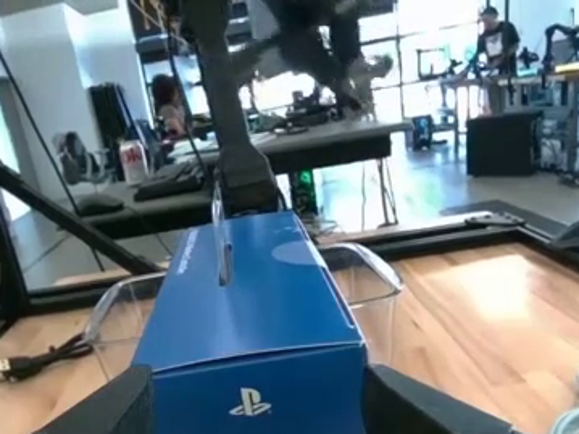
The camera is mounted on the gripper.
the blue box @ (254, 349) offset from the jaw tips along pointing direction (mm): 26
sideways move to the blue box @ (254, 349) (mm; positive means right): -1
